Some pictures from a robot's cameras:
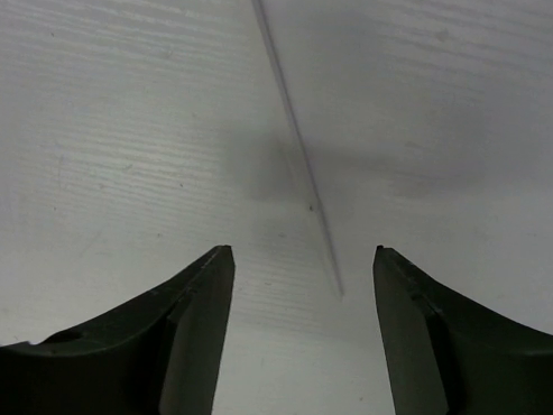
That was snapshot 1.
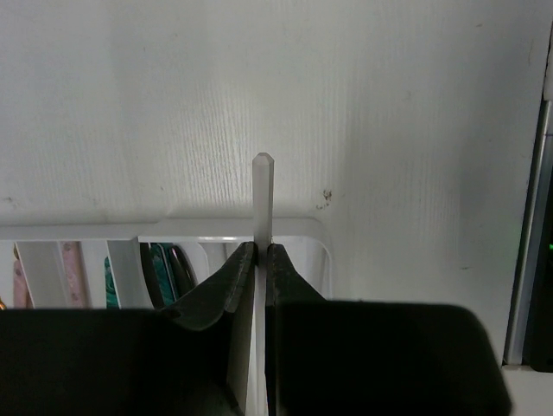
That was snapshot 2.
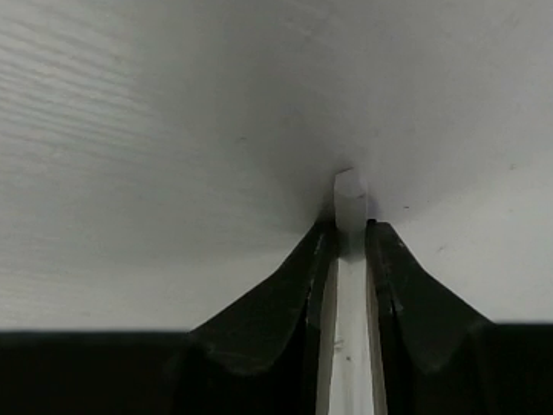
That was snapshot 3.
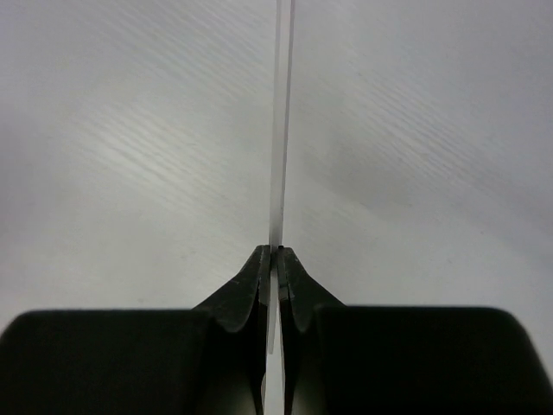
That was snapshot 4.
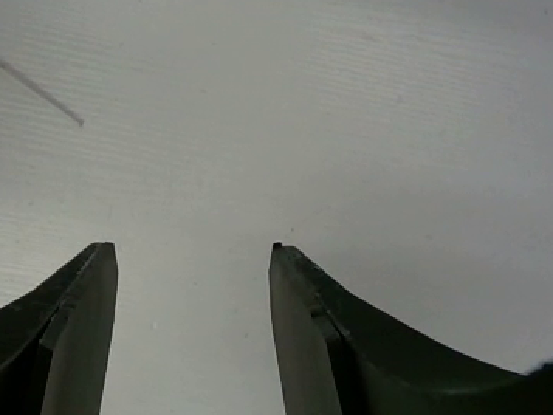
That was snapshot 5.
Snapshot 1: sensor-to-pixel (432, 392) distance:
7.6 centimetres
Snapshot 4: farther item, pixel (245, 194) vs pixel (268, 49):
pixel (245, 194)
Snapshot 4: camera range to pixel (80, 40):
16.3 centimetres
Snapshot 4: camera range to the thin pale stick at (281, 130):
17.4 centimetres
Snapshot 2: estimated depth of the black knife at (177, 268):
27.4 centimetres
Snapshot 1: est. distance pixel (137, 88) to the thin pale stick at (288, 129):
5.2 centimetres
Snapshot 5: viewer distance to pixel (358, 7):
31.5 centimetres
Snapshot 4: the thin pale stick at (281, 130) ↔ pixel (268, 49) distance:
3.9 centimetres
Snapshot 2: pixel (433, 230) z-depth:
24.6 centimetres
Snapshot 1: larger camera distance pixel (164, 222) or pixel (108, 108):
pixel (164, 222)
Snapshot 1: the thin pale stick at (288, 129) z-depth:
15.3 centimetres
